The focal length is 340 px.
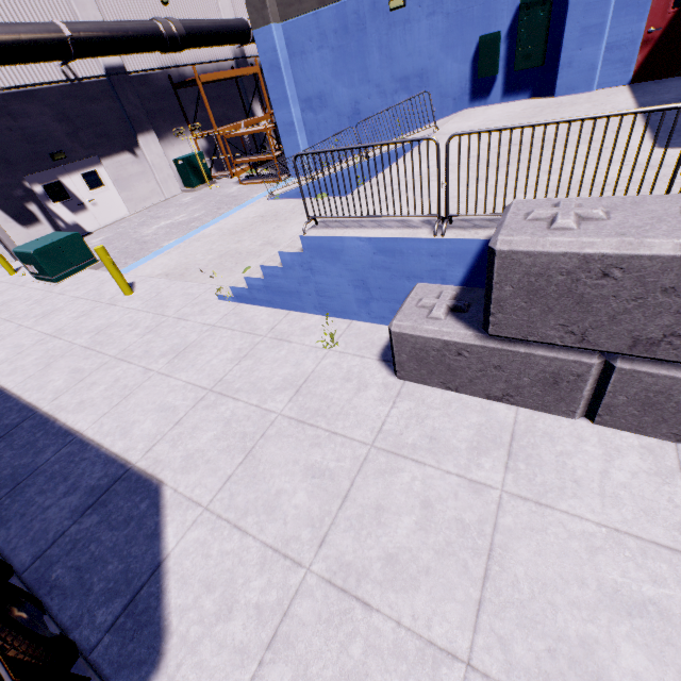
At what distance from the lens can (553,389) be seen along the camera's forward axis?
3.26 meters

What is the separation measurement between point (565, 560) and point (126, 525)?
391 cm

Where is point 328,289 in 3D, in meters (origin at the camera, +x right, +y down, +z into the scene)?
(-0.19, -0.78, 5.29)

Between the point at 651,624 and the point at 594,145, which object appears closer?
the point at 651,624

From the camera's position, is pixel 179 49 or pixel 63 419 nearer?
pixel 63 419

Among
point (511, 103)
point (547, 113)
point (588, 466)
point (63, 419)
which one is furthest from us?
point (511, 103)

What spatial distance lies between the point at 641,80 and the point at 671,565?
39.5 ft

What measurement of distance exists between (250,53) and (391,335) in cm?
2446

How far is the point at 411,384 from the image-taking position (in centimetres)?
413

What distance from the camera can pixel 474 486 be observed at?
3039mm

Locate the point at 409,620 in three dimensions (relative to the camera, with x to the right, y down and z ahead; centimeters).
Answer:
(48, 198, 240)

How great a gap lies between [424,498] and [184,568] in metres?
2.19

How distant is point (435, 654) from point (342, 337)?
3633 millimetres

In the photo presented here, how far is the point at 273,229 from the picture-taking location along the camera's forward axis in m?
10.1

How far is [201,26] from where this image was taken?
628 inches

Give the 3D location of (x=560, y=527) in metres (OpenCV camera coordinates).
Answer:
(1.72, 1.46, 2.67)

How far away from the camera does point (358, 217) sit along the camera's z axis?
450 centimetres

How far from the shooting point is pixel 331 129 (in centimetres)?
1373

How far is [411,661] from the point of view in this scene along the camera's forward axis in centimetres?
224

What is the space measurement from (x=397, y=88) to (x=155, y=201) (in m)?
12.4

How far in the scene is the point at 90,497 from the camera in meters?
3.75

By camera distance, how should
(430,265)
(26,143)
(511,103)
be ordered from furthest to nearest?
1. (26,143)
2. (511,103)
3. (430,265)

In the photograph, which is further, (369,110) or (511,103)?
(369,110)
